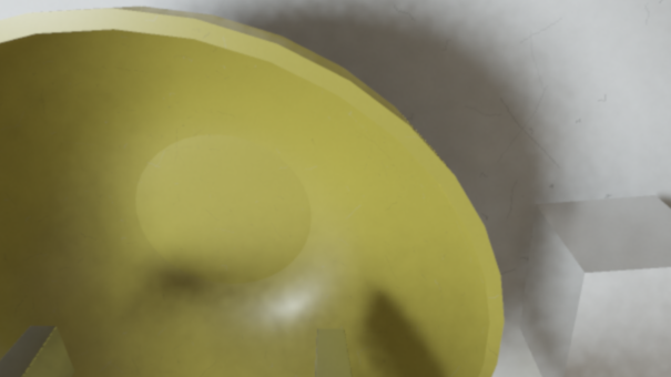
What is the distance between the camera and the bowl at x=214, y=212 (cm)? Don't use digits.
Sixteen centimetres

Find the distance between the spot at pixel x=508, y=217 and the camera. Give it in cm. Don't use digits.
Sixteen centimetres

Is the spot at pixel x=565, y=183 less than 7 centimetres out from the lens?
Nope

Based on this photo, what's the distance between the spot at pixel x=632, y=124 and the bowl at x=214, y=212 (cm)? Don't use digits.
Thirteen centimetres

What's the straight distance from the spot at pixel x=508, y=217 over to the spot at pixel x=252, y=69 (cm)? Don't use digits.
Ten centimetres

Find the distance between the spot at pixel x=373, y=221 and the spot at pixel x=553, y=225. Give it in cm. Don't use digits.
Six centimetres

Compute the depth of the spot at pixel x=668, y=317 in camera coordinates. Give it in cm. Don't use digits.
Fourteen centimetres

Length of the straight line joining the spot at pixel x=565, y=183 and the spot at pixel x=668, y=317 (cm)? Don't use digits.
Five centimetres

